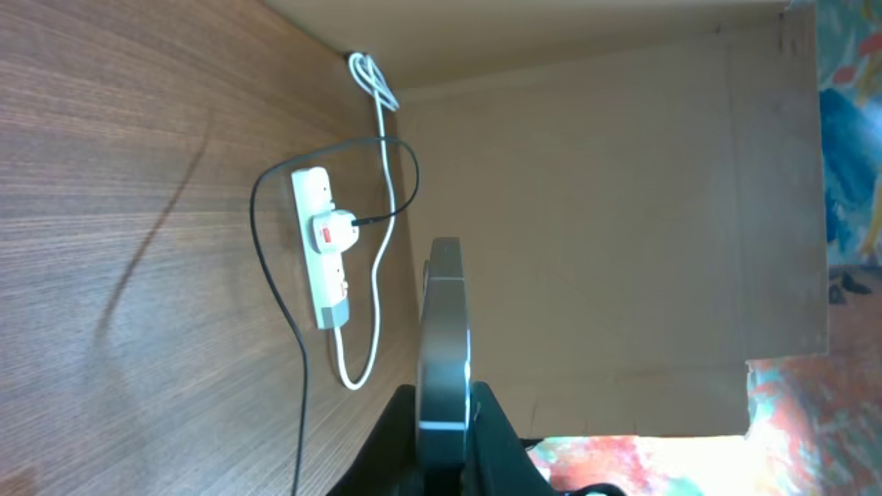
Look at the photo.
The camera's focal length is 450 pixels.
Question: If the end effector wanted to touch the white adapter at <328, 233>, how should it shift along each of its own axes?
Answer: 0.132 meters to the left, 0.141 meters down, 0.405 meters forward

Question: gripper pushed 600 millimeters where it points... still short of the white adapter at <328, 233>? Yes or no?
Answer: no

